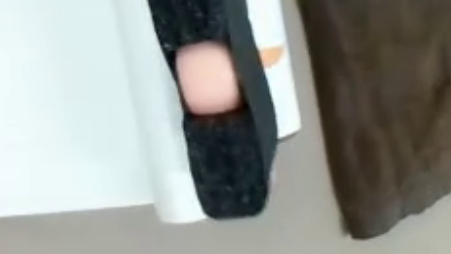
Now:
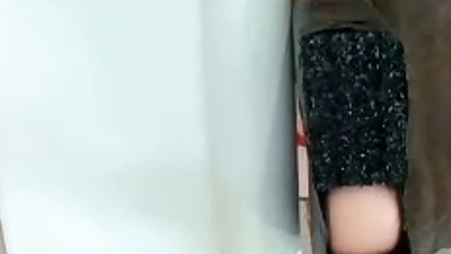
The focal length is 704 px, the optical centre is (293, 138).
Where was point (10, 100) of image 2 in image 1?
out of view
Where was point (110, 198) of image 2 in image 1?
[61, 146]
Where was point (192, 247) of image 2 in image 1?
[129, 177]
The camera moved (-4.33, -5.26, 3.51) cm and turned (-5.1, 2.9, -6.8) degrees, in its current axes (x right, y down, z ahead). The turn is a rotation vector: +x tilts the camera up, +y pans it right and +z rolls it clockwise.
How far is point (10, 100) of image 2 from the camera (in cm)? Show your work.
Match in image 1: out of view, so can't triangulate
Depth ~ 22.5 cm
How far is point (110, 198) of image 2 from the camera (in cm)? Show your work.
Match in image 1: (61, 146)
Lens distortion: too large to triangulate
Depth ~ 22.9 cm
